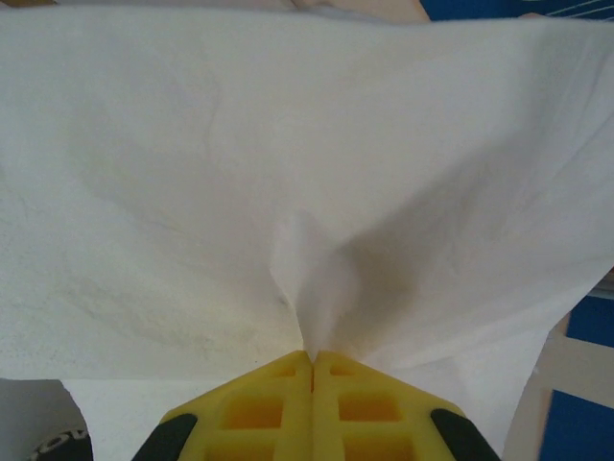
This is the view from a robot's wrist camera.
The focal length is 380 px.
In the wrist-mounted camera's picture, how far above or below the tool's aim does the napkin near 288,173 appear? Reply in plain English.
2.2cm up in the wrist view.
left/right distance from the fingertips to the napkin near 288,173
Reply in plain English.
1.1cm to the left.
Along the approach vector, what's the offset from the TCP to the napkin near 288,173? Reply in plain English.
It's 9.3cm.
